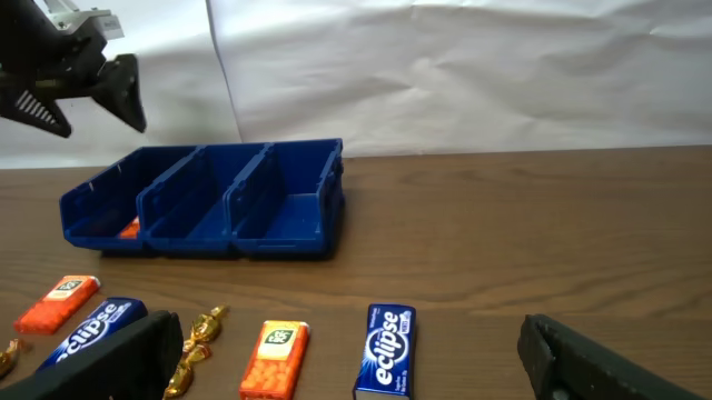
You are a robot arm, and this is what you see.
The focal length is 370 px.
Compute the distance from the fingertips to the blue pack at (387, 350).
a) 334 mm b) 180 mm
b) 180 mm
